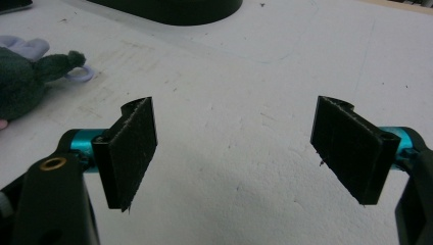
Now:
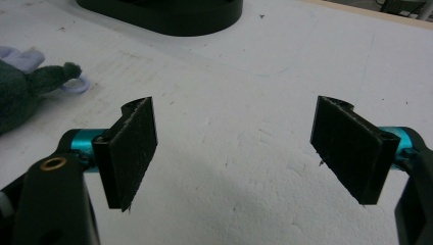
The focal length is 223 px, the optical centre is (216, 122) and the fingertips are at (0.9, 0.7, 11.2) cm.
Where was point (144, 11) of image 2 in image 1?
[145, 1]
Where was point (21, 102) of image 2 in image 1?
[29, 89]
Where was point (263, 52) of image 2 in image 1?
[265, 40]
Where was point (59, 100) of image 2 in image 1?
[65, 89]
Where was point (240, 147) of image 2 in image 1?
[242, 130]
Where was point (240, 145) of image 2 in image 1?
[242, 128]
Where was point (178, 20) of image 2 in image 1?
[179, 10]
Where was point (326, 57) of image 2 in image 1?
[326, 44]
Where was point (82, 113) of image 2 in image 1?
[87, 100]
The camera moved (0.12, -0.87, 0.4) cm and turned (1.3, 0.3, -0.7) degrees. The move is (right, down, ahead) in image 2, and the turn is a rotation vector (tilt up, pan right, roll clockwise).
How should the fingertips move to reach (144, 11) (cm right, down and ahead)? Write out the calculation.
Match in image 1: (145, 1)
Lens distortion: small
Corrected for the turn = (145, 1) rotated by (-1.3, -0.3, 0.7) degrees = (146, 6)
Parallax in y = 6 - 11 = -5 px, too small to triangulate
Estimated depth ~ 27.7 cm
Right of the camera = (x - centre x) * depth / focal length = (144 - 216) * 27.7 / 223 = -8.9 cm
Down from the camera = (y - centre y) * depth / focal length = (11 - 122) * 27.7 / 223 = -13.8 cm
From the fingertips = (right, down, depth) - fingertips = (-8.9, -13.8, 27.7) - (0.9, 0.7, 11.2) = (-9.8, -14.5, 16.5) cm
Would the fingertips close on that exact spot? no
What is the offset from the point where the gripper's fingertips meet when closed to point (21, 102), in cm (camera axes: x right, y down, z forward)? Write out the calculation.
Match in image 1: (29, 89)
Lens distortion: small
Corrected for the turn = (29, 89) rotated by (-1.3, -0.3, 0.7) degrees = (28, 92)
Parallax in y = 92 - 102 = -10 px
Pixels from centre = 92 - 122 = -30 px
Depth = (focal length * move down - pixels from centre * move ahead) / parallax = (223 * (-0.87) - (-30) * 0.4) / (-10) = (-194.01 - (-12)) / (-10) = -182.01 / (-10) = 18.2 cm
Right of the camera = (x - centre x) * depth / focal length = (21 - 216) * 18.2 / 223 = -15.9 cm
Down from the camera = (y - centre y) * depth / focal length = (102 - 122) * 18.2 / 223 = -1.6 cm
From the fingertips = (right, down, depth) - fingertips = (-15.9, -1.6, 18.2) - (0.9, 0.7, 11.2) = (-16.8, -2.3, 7.0) cm
Would the fingertips close on that exact spot? no
